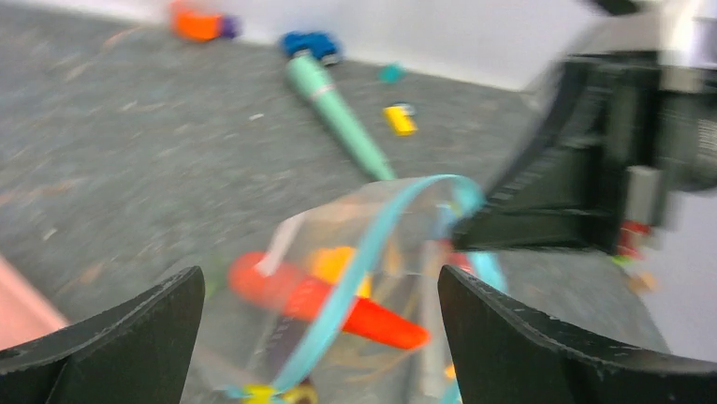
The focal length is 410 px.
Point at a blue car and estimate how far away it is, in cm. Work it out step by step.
Location: (313, 44)
Opposite edges: (281, 40), (338, 51)
Size in pixels = √((338 - 281)² + (51 - 40)²) = 58 px
Physical size ≈ 9.2 cm
Distance = focal length · physical size / size in pixels = 410 · 9.2 / 58 = 65.0 cm
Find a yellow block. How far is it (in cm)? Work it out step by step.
Location: (401, 122)
Opposite edges: (390, 106), (409, 134)
Size in pixels = √((409 - 390)² + (134 - 106)²) = 34 px
Physical size ≈ 5.5 cm
Distance = focal length · physical size / size in pixels = 410 · 5.5 / 34 = 66.3 cm
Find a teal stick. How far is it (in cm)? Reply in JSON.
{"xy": [307, 75], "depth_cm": 57.7}
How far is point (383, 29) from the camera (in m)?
0.693
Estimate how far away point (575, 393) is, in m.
0.069
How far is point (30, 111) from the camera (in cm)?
43.5
